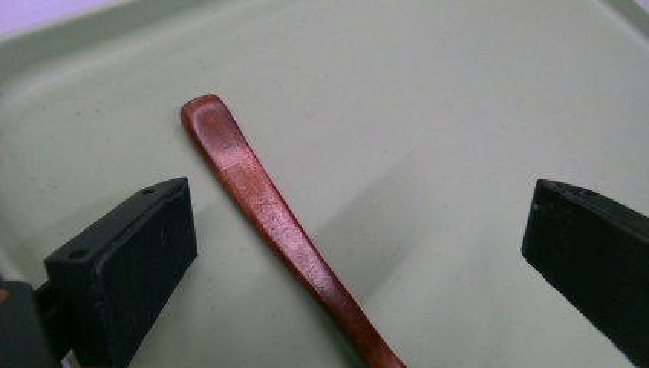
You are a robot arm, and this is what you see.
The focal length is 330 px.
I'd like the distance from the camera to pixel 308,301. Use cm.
It's 10.5 cm away.
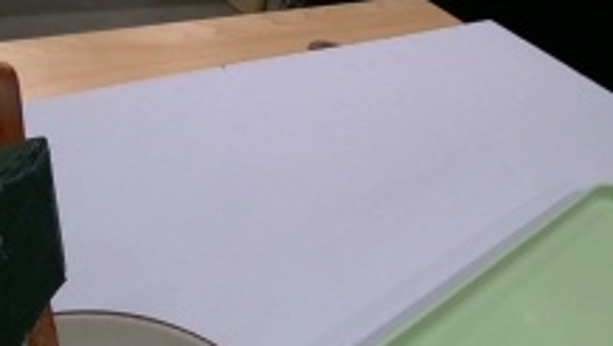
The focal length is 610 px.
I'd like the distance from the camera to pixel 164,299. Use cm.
It's 28.1 cm away.
